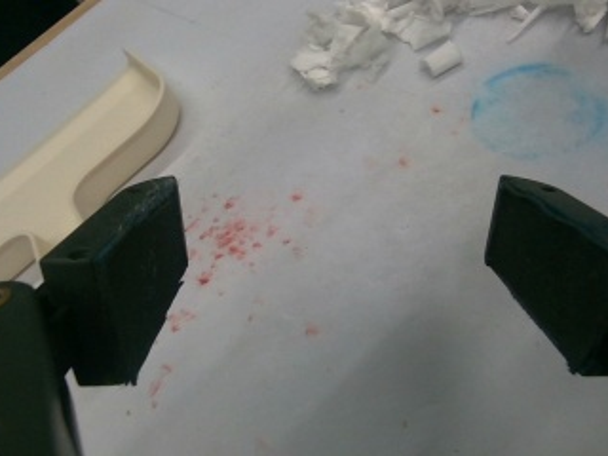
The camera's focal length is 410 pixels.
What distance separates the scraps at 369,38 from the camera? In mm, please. 197
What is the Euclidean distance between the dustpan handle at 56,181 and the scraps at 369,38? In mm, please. 192
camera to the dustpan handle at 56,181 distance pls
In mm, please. 241
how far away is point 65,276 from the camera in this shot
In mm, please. 70
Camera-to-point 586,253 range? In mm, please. 69
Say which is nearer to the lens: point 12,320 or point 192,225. point 12,320
